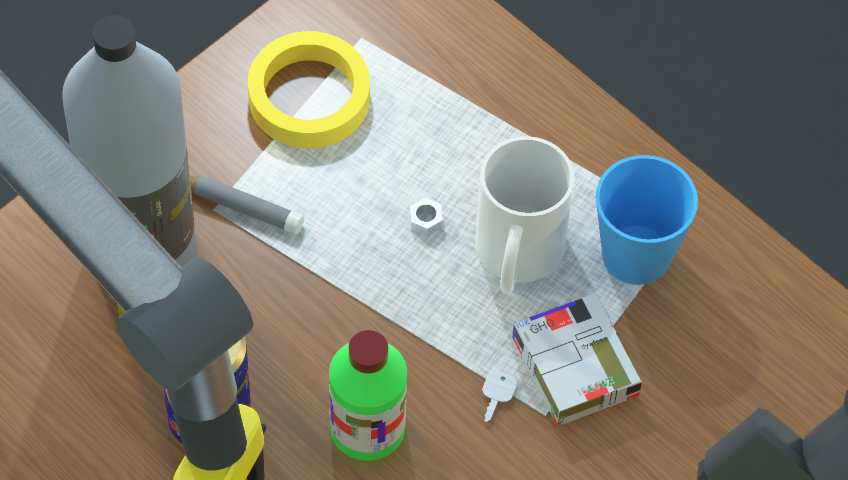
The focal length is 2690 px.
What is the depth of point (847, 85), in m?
3.192
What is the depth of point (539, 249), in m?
2.152
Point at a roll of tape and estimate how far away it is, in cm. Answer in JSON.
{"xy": [304, 51], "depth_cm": 228.8}
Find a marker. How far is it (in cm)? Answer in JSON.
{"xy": [247, 203], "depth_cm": 220.8}
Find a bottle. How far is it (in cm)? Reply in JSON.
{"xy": [134, 132], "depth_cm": 197.9}
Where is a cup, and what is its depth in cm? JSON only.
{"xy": [643, 216], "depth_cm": 220.9}
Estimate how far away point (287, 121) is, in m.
2.240
